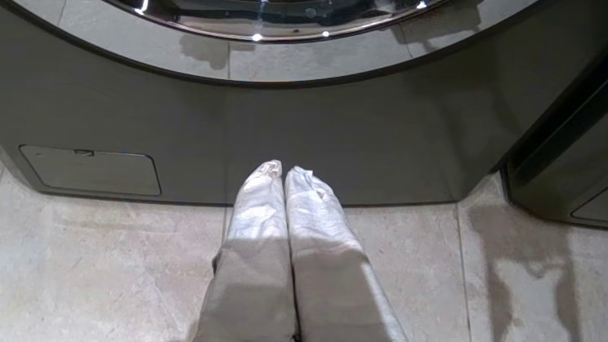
[request] Estimate the real-world distance between the spot at pixel (37,91) and the spot at pixel (17,24). In centimetres, please.
[reply] 9.9 cm.
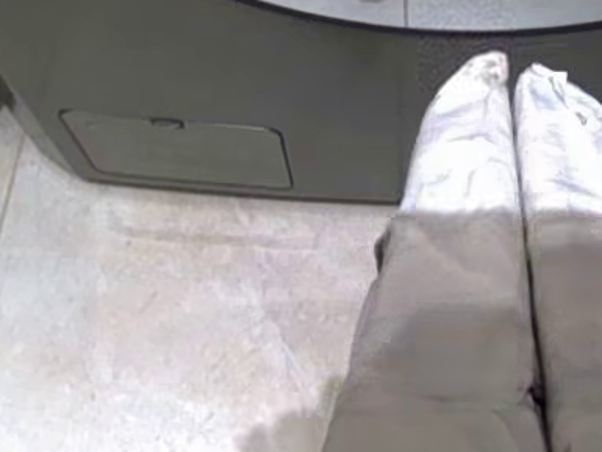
[request] Estimate the real-world distance between the spot at pixel (388,83) and the spot at pixel (282,374). In centimetres, please.
[reply] 28.1 cm.
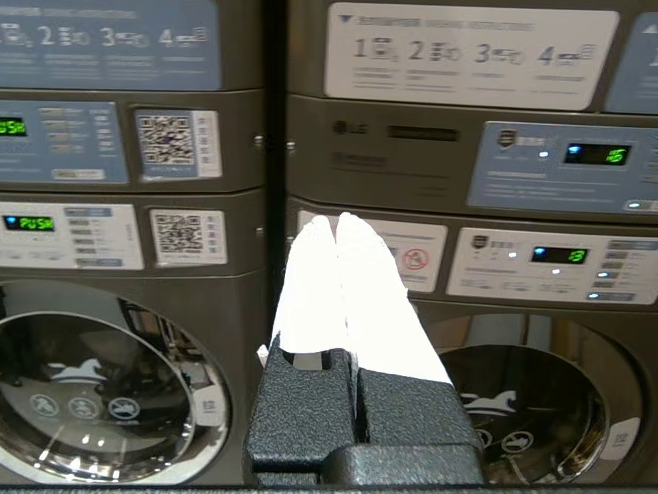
[request] Estimate the real-world distance between the spot at pixel (68,271) and the spot at pixel (517,390). In centimetres, please.
[reply] 72.0 cm.
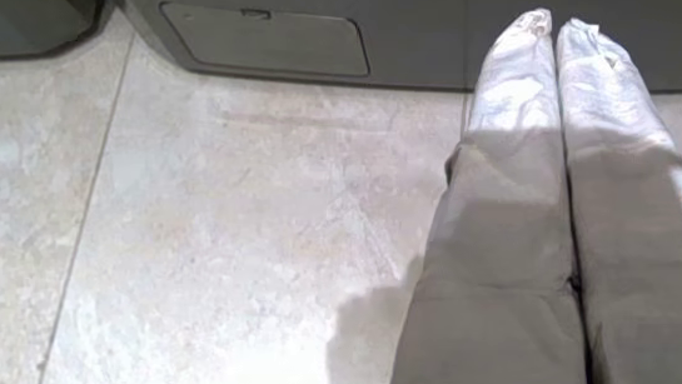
[request] Estimate the real-world distance between the spot at pixel (197,359) and the spot at pixel (678,20). In centimetres, please.
[reply] 49.1 cm.
